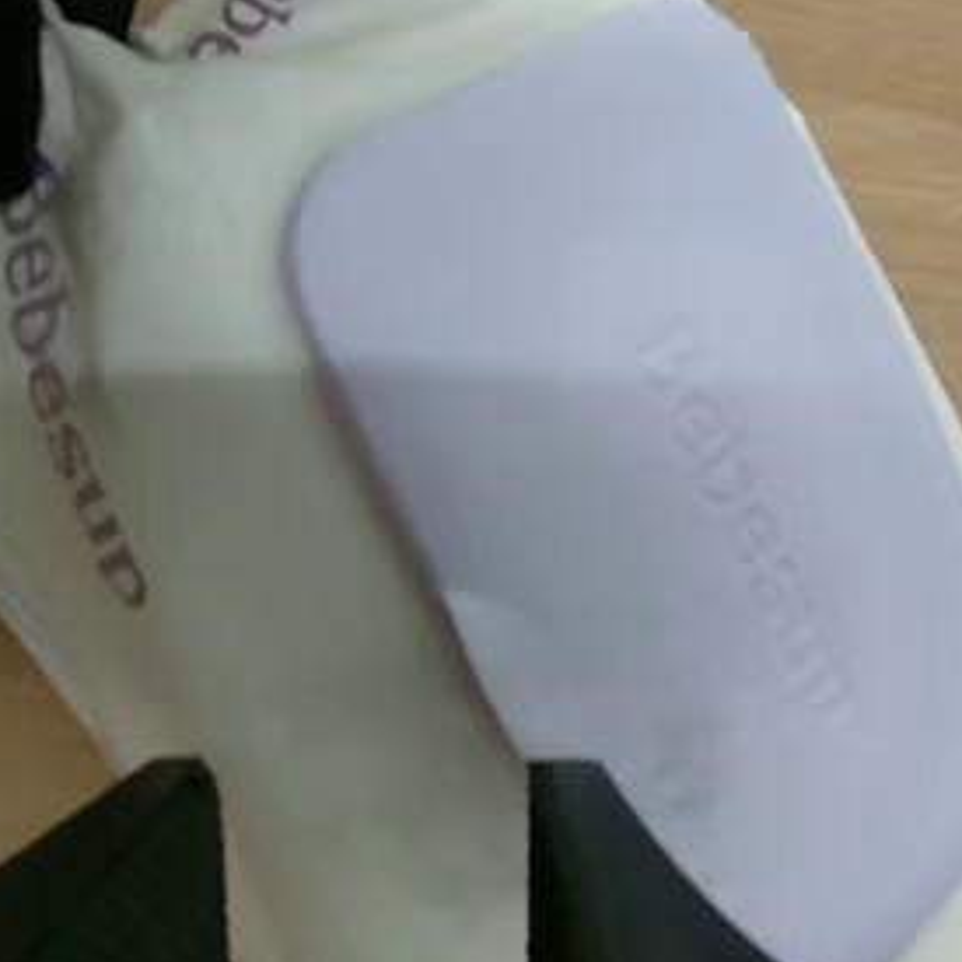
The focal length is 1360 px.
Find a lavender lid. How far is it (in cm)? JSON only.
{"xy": [666, 477], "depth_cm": 14.4}
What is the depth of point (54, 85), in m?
0.138
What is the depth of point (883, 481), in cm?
16.2
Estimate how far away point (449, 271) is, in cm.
13.5
